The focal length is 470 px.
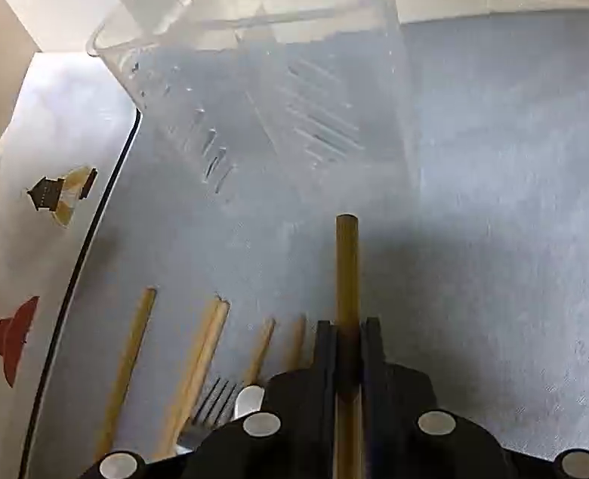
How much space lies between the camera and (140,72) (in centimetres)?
21.7

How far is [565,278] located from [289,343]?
0.155 metres

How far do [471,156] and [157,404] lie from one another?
0.820 ft

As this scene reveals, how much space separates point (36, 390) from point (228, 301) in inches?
6.54

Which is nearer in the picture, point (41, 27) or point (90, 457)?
point (90, 457)

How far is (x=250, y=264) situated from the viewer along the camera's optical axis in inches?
11.62

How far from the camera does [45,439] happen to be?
0.273 meters

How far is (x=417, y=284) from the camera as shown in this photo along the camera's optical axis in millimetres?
252

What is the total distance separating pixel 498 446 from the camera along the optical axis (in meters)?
0.070

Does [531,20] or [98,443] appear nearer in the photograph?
[98,443]

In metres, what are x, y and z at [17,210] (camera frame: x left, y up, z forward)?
(0.260, 0.025, 0.379)

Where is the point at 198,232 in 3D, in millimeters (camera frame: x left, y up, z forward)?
(67, 5, 322)

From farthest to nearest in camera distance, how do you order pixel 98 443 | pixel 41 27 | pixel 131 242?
1. pixel 41 27
2. pixel 131 242
3. pixel 98 443

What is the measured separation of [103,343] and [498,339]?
25.1cm

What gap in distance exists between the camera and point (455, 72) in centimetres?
31.2

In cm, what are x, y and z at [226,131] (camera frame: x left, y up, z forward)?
(3.7, 5.8, 24.6)

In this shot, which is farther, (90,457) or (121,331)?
(121,331)

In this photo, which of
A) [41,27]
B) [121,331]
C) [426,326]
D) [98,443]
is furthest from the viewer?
[41,27]

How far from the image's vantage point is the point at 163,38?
0.189 meters

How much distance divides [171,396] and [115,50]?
7.72 inches

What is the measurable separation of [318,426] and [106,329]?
26.2 cm

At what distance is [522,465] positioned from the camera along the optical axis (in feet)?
0.229

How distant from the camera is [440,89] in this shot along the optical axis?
12.28 inches
